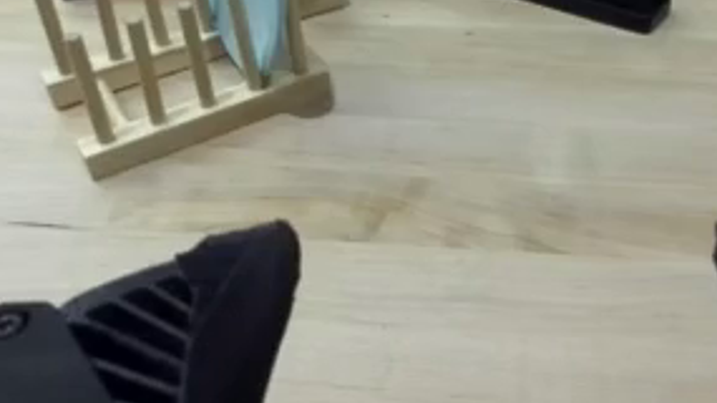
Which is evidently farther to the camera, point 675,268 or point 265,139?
point 265,139

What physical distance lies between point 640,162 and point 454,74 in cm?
12.1

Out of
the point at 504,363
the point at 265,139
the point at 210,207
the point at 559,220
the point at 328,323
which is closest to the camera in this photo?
the point at 504,363

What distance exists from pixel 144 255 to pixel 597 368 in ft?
0.661

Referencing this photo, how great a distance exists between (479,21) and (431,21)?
2.9 centimetres

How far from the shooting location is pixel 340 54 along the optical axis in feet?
1.731

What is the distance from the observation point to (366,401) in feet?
1.144

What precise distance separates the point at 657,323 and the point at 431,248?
0.103m

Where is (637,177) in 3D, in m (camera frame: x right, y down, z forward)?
(0.133, -0.011, 0.425)

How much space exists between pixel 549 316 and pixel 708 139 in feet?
0.471

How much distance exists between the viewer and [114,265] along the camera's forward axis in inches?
16.47

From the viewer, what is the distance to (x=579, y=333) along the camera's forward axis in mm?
359

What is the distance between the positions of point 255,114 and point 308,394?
6.95 inches

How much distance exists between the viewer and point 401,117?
0.479 metres

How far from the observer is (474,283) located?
0.387 m

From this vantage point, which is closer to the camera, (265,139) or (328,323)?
(328,323)

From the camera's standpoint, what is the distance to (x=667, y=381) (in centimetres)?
33.8

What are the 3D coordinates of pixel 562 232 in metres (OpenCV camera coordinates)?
(0.091, 0.014, 0.403)

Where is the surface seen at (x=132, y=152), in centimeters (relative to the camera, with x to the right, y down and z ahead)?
(-10.6, -2.4, 46.2)

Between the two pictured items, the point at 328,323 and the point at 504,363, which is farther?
the point at 328,323

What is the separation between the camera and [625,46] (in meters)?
0.509

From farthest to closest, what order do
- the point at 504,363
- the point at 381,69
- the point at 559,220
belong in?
the point at 381,69 → the point at 559,220 → the point at 504,363

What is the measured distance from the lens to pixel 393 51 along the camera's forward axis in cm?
52.5
